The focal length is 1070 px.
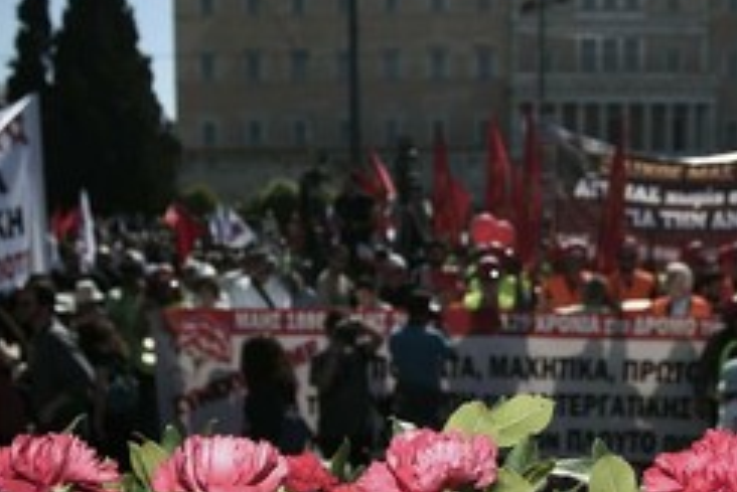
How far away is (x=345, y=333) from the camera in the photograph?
19.7 feet

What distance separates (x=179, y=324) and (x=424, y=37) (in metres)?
62.6

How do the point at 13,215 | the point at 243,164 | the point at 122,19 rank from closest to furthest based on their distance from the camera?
the point at 13,215
the point at 122,19
the point at 243,164

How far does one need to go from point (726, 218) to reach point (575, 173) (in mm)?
4795

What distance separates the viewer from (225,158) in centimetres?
6515

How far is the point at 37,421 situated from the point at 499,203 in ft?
36.5

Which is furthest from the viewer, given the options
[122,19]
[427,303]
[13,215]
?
[122,19]

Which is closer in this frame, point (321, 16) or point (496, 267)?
point (496, 267)

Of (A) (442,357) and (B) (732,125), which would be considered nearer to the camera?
(A) (442,357)

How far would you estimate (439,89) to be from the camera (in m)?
67.5

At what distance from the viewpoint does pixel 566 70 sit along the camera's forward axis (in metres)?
65.2

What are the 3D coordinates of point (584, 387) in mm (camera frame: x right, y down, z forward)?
(1158, 759, 5616)

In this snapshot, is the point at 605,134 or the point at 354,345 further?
the point at 605,134

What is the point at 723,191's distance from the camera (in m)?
11.1

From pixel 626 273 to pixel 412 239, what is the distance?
185 inches

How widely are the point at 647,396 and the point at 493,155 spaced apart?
10928mm

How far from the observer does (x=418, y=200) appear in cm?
1739

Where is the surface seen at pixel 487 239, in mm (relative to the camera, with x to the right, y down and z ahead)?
(1620, -81, 14373)

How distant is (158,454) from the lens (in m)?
1.52

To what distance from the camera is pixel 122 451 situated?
22.6 feet

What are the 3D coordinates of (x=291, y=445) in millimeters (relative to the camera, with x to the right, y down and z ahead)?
(-376, 991, 5335)

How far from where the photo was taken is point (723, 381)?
4.80 metres

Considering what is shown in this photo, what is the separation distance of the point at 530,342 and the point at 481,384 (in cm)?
40
